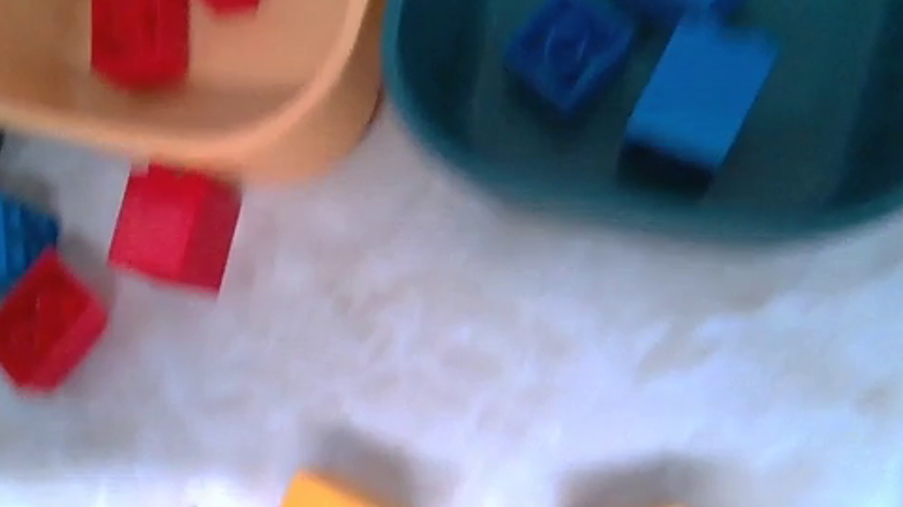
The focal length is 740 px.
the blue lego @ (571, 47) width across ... 4 cm.
